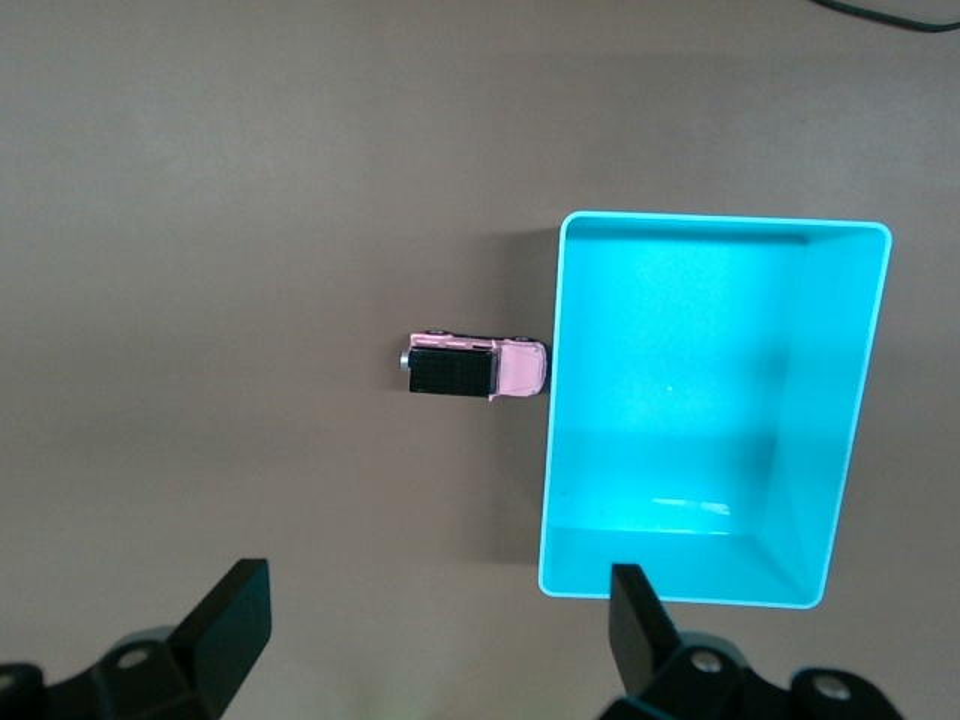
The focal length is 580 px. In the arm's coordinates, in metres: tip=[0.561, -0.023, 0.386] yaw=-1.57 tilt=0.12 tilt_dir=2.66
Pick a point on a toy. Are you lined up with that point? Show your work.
Toy: pixel (470, 366)
Where the gripper would land: (488, 345)
Gap right in the image ≈ -0.016 m
Gap up in the image ≈ -0.018 m
Image right, in the arm's axes = (cos(yaw), sin(yaw)) = (cos(-1.57), sin(-1.57)) = (0.001, -1.000)
Image up, in the arm's axes = (-sin(yaw), cos(yaw)) = (1.000, 0.001)
Move = gap right * image right + gap up * image up = -0.016 * (0.001, -1.000) + (-0.018) * (1.000, 0.001) = (-0.018, 0.016) m
New position = tip + move = (0.561, -0.023) + (-0.018, 0.016) = (0.543, -0.007) m
Distance to move = sqrt((-0.018)^2 + 0.016^2) = 0.024 m
Lined up (within 0.02 m)? 0.024 >= 0.02, so no
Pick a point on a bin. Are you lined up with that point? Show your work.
Bin: pixel (840, 390)
Where the gripper would land: (488, 345)
Gap right in the image ≈ 0.272 m
Gap up in the image ≈ -0.025 m
Image right, in the arm's axes = (cos(yaw), sin(yaw)) = (cos(-1.57), sin(-1.57)) = (0.001, -1.000)
Image up, in the arm's axes = (-sin(yaw), cos(yaw)) = (1.000, 0.001)
Move = gap right * image right + gap up * image up = 0.272 * (0.001, -1.000) + (-0.025) * (1.000, 0.001) = (-0.025, -0.272) m
New position = tip + move = (0.561, -0.023) + (-0.025, -0.272) = (0.536, -0.295) m
Distance to move = sqrt((-0.025)^2 + (-0.272)^2) = 0.273 m
Lined up (within 0.02 m)? 0.273 >= 0.02, so no
